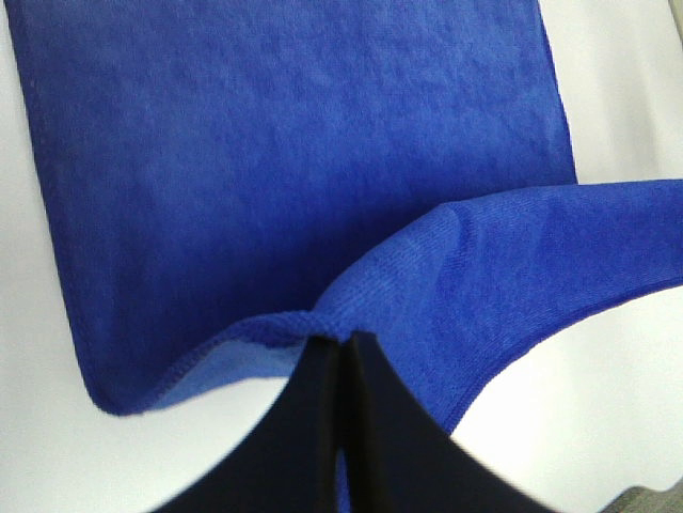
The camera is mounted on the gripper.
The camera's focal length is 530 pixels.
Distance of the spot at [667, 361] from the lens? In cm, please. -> 41.4 cm.
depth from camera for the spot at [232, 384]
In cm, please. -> 22.4 cm.
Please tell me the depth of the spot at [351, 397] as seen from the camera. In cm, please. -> 9.5 cm.
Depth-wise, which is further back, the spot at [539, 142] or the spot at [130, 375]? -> The spot at [539, 142].
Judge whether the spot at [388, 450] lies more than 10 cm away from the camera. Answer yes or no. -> No.
